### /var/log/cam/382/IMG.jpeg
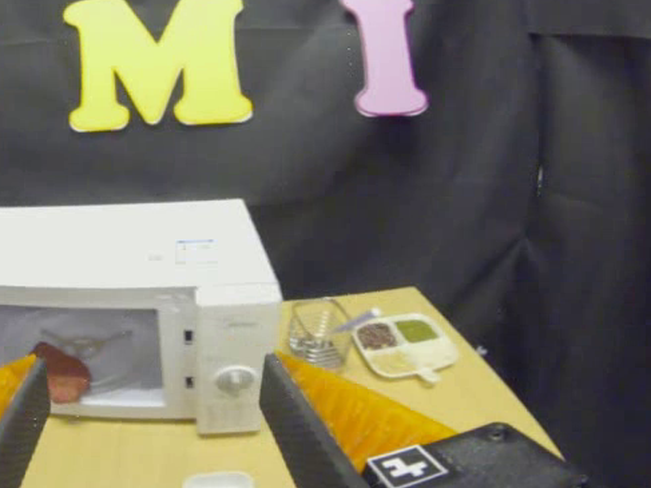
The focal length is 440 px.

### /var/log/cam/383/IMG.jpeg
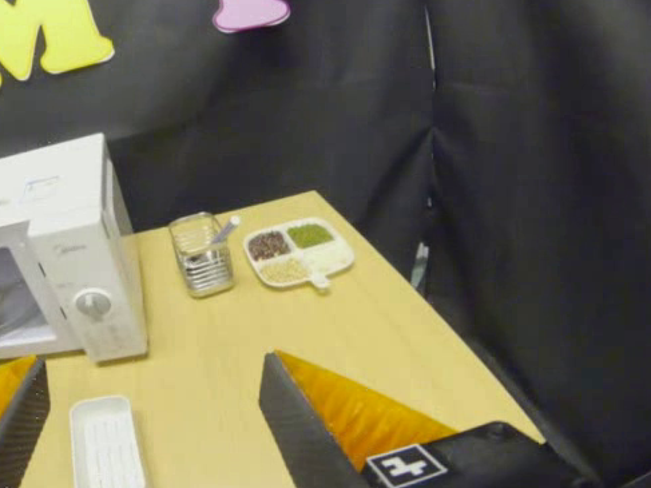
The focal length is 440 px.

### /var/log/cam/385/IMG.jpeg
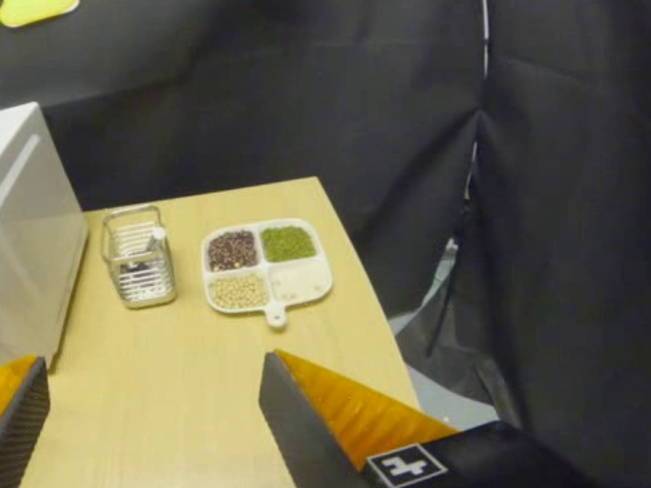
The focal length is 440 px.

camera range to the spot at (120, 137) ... 0.675 m
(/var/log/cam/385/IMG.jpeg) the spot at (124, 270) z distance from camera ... 0.481 m
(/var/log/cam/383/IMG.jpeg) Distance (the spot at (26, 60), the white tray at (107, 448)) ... 0.803 m
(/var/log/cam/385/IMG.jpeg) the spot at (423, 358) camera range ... 1.372 m
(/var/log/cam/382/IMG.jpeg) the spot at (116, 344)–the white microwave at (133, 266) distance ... 0.239 m
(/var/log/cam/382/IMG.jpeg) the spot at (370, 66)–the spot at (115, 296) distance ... 0.720 m
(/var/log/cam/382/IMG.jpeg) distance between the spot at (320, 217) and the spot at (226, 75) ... 0.383 m
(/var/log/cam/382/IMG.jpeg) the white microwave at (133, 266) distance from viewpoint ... 0.417 m
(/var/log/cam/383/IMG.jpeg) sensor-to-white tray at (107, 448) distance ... 0.384 m
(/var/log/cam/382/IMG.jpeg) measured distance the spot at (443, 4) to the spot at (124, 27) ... 0.717 m
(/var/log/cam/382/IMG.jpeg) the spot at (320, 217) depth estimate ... 0.917 m
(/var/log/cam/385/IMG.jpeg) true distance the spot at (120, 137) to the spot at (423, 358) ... 1.191 m
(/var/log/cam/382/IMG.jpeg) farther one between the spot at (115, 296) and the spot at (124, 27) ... The spot at (124, 27)
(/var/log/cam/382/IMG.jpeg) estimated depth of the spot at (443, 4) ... 0.820 m
